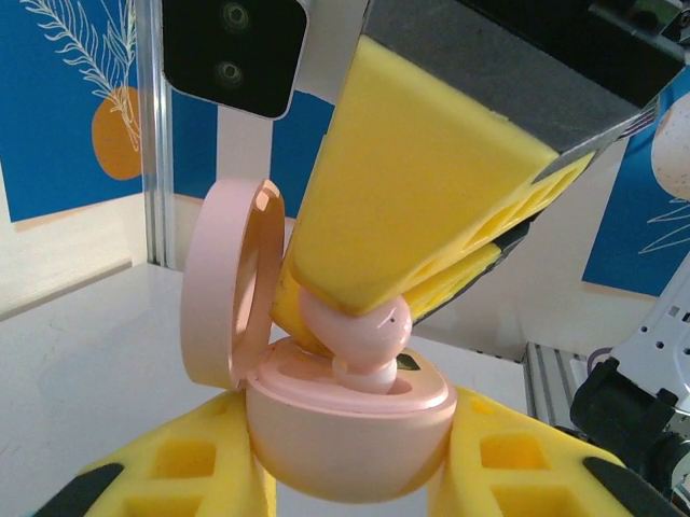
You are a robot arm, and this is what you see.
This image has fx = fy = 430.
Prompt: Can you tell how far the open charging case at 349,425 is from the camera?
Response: 6.9 cm

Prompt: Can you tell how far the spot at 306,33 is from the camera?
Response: 12.4 cm

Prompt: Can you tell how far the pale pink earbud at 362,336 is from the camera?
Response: 6.7 cm

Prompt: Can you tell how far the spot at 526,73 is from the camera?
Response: 6.9 cm

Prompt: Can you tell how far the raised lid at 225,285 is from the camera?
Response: 6.9 cm

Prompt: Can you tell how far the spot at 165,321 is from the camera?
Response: 63.3 cm

